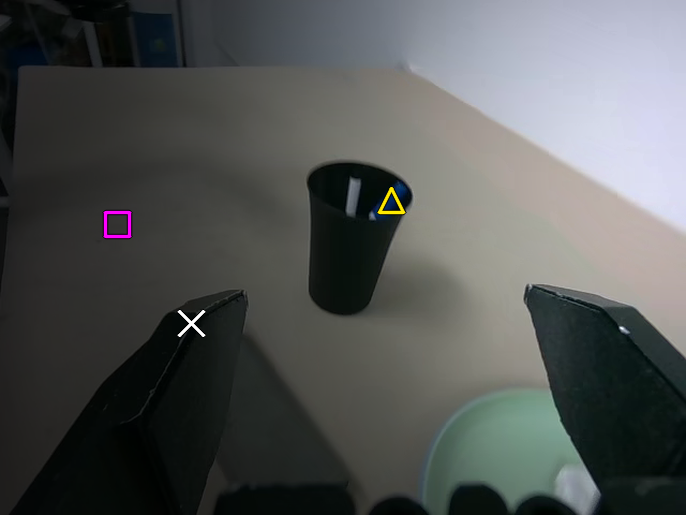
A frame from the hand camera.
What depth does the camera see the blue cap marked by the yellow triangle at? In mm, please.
approximately 318 millimetres

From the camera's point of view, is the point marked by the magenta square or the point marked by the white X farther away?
the point marked by the magenta square

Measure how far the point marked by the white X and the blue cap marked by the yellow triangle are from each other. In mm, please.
approximately 257 millimetres

